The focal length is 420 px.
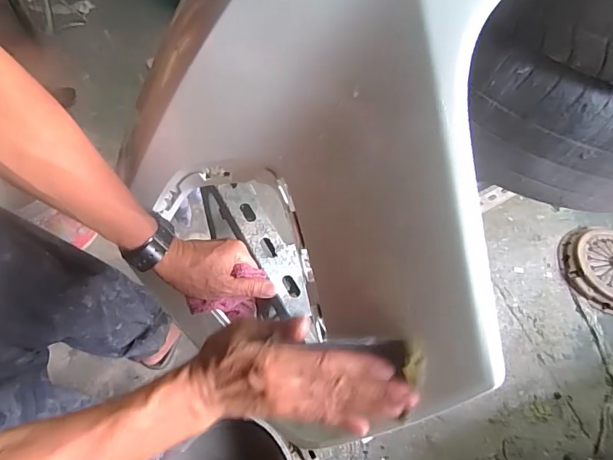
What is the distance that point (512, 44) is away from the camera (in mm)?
429

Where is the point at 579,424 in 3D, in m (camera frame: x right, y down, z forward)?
(0.717, 0.513, 1.152)

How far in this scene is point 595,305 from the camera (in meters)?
1.330

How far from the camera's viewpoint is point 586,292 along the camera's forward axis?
1.344m

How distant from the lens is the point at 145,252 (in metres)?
0.413

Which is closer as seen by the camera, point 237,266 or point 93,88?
point 237,266

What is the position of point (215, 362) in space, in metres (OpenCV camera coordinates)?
(-0.074, 0.106, 0.332)

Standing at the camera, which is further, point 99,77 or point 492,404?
point 99,77

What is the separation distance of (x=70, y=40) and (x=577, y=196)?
81.84 inches

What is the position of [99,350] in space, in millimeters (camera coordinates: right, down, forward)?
(-470, 271, 922)

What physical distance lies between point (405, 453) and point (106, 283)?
34.24 inches

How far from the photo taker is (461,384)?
0.952 feet

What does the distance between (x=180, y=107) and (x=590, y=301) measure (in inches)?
55.41

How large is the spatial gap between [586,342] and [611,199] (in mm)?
953

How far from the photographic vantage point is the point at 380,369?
31.4 centimetres

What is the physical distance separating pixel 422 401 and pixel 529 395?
1.078 metres

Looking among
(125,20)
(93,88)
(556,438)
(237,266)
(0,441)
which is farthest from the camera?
(125,20)

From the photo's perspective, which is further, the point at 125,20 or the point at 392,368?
the point at 125,20

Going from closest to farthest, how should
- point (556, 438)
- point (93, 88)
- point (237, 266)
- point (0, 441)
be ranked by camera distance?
point (0, 441) < point (237, 266) < point (556, 438) < point (93, 88)

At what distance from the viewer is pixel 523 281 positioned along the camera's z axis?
4.489ft

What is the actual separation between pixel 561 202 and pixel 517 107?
0.159 meters

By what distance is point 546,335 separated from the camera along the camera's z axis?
1283 millimetres

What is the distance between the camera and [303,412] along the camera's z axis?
1.100 feet
